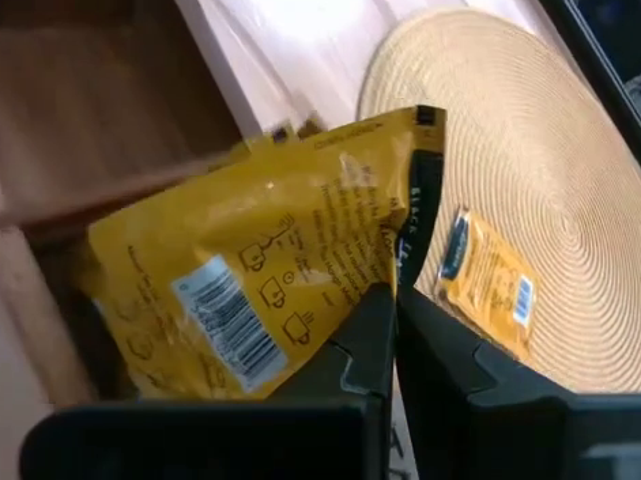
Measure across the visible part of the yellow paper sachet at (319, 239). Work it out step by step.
True size ≈ 9.7 cm
Opposite edges: (115, 342), (440, 179)
Apparent size = √((440 − 115)² + (342 − 179)²) = 364 px
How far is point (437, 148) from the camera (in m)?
0.11
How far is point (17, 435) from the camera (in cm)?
12.2
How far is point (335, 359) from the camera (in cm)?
6.8
